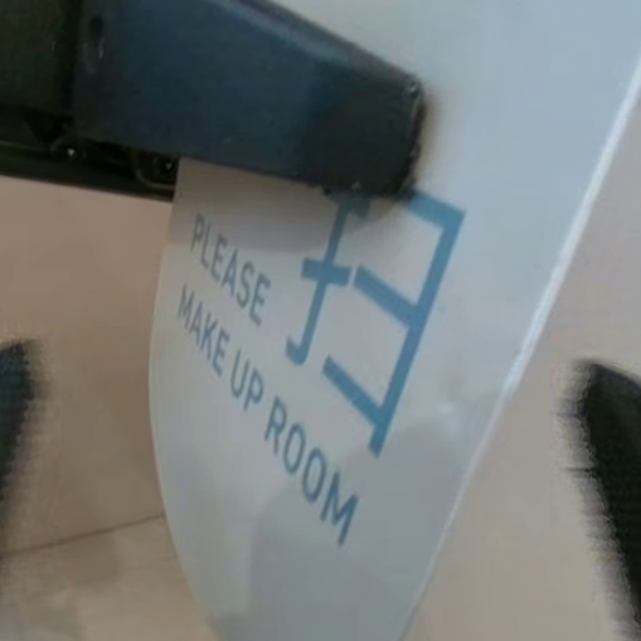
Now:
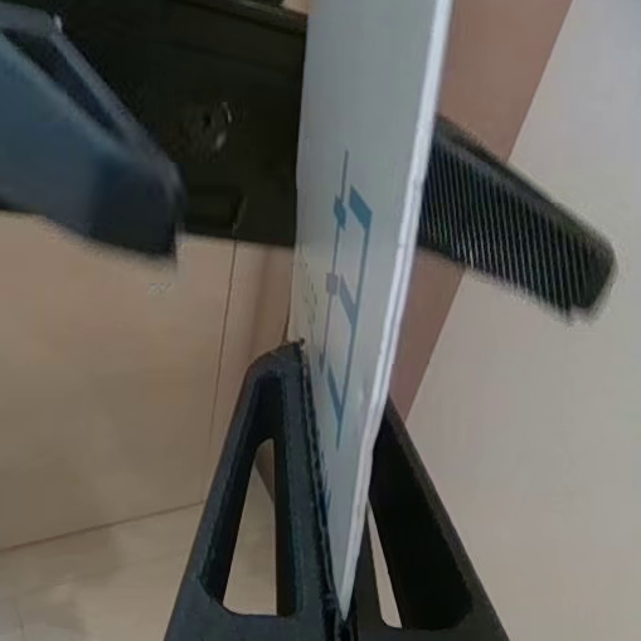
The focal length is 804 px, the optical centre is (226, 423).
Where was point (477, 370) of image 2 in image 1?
hidden
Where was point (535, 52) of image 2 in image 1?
hidden
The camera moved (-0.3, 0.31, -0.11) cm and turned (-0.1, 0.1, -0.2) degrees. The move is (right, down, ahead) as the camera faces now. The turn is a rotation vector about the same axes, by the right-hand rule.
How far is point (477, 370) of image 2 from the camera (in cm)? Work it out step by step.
Same point in image 1: hidden, so can't triangulate
Depth: about 56.1 cm
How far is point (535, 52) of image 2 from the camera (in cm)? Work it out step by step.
Same point in image 1: hidden, so can't triangulate
Depth: about 44.9 cm
